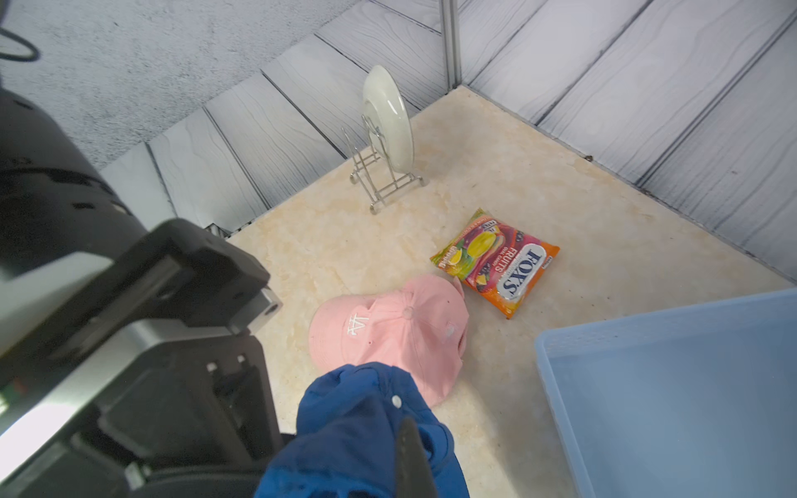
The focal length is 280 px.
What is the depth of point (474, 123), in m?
0.618
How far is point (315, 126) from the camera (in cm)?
65.8
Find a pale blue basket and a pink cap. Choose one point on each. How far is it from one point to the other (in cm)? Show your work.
Pale blue basket: pixel (668, 388), depth ~ 32.2 cm
Pink cap: pixel (388, 328), depth ~ 36.8 cm
Difference across the image ~ 33.1 cm
Depth difference = 36.8 - 32.2 = 4.6 cm
Total distance = sqrt(difference across the image**2 + depth difference**2) = sqrt(33.1**2 + 4.6**2) = 33.4 cm
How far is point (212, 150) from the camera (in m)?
0.591
